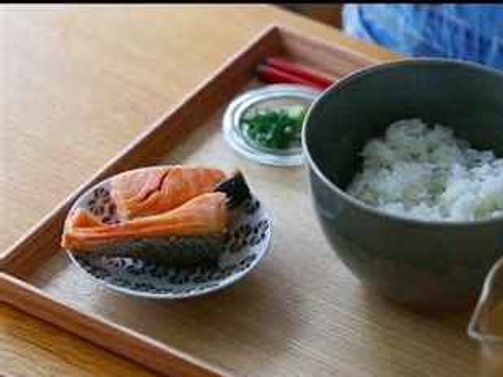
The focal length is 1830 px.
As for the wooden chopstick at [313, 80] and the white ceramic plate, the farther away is the wooden chopstick.
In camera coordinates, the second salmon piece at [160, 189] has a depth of 97.5 cm.
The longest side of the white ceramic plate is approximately 10.3 cm.
